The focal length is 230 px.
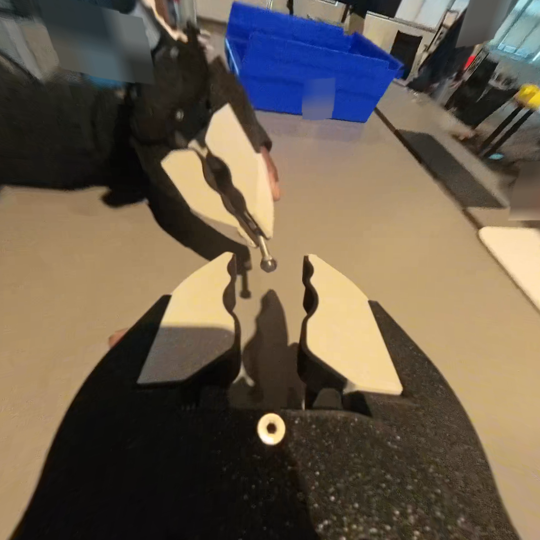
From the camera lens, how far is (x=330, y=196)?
1.046 feet

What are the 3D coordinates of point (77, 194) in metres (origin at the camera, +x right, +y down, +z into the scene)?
(-0.203, -0.079, 0.238)

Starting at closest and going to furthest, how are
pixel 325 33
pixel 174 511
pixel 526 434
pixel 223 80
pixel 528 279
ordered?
pixel 174 511 < pixel 223 80 < pixel 526 434 < pixel 528 279 < pixel 325 33

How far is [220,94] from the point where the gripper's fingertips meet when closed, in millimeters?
114

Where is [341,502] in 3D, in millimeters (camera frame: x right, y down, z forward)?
(12, 40, 39)

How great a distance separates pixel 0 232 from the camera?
199 mm

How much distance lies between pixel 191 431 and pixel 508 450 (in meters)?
0.255

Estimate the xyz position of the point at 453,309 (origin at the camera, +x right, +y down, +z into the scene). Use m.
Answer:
(0.196, 0.042, 0.242)

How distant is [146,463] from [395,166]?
49.3 centimetres

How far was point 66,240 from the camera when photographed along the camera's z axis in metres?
0.206

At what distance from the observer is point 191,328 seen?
76 millimetres

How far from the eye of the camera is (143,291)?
0.633 ft

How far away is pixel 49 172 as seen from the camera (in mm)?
232

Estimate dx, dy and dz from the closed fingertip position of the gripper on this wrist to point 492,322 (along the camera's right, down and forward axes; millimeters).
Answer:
(237, 66, 98)

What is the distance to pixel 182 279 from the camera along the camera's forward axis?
20.6 cm

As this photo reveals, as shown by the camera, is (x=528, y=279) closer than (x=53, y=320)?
No

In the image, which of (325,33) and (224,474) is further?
(325,33)

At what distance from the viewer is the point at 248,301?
205mm

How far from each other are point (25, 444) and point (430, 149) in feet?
2.254

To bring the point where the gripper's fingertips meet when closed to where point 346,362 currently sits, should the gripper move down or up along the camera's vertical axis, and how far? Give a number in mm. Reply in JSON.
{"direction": "down", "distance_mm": 38}

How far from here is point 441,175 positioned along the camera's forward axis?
0.420 m

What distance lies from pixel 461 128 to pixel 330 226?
9.316ft

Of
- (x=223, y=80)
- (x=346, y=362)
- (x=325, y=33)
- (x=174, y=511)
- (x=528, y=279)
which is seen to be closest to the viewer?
(x=174, y=511)

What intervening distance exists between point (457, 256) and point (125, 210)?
0.401 m

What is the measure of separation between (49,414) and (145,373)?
140mm

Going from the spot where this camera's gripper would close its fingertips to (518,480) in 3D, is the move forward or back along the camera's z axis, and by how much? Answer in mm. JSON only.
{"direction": "forward", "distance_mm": 19}

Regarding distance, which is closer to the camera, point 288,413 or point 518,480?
point 288,413
